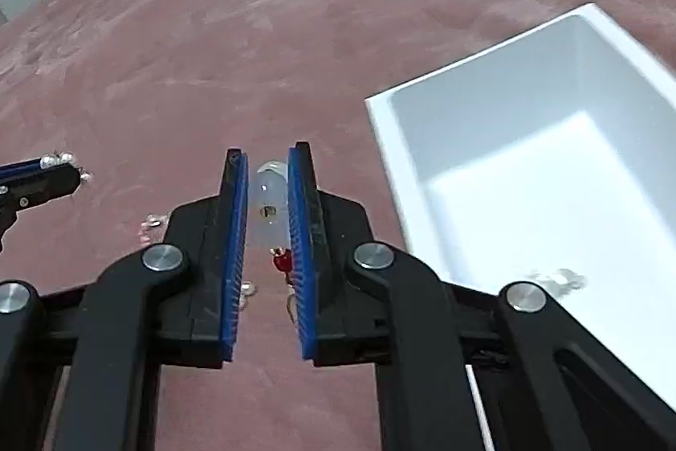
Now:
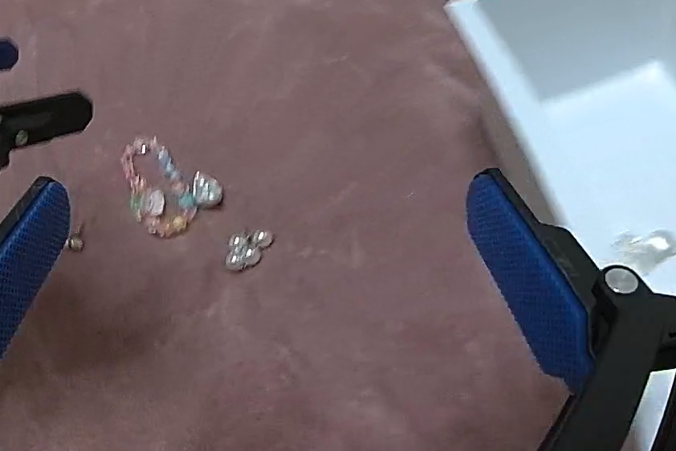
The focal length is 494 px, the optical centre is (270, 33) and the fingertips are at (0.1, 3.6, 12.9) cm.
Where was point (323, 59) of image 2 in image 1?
[297, 136]
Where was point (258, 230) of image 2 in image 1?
[245, 282]
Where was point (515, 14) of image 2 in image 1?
[424, 102]
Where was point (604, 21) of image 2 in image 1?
[521, 89]
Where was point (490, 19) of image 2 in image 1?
[396, 112]
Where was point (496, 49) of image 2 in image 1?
[397, 138]
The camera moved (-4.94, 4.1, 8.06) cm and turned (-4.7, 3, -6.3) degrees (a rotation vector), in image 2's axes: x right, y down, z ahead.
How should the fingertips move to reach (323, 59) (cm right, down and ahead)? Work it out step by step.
Match in image 1: (297, 136)
Lens distortion: small
Corrected for the turn = (297, 136) rotated by (4.7, -3, 6.3) degrees = (262, 95)
Shift in x = 262 - 323 = -61 px
Pixels from centre = 262 - 270 = -8 px
Depth = (focal length × move right - pixels from centre × move ahead) / shift = (494 × (-4.94) - (-8) × 8.06) / (-61) = (-2440.36 - (-64.48)) / (-61) = -2375.88 / (-61) = 38.9 cm
Right of the camera = (x - centre x) × depth / focal length = (323 - 270) × 38.9 / 494 = 4.2 cm
Down from the camera = (y - centre y) × depth / focal length = (59 - 33) × 38.9 / 494 = 2.0 cm
Offset = (right, down, depth) - fingertips = (4.2, 2.0, 38.9) - (0.1, 3.6, 12.9) = (4.1, -1.6, 26.0) cm
Between the fingers? no
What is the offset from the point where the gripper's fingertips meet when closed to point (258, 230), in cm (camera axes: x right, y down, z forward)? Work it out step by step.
Match in image 1: (245, 282)
Lens distortion: too large to triangulate
Estimated depth ≈ 28.1 cm
Right of the camera ≈ -0.7 cm
Down from the camera ≈ 11.8 cm
Offset = (right, down, depth) - fingertips = (-0.7, 11.8, 28.1) - (0.1, 3.6, 12.9) = (-0.8, 8.2, 15.2) cm
Between the fingers? no
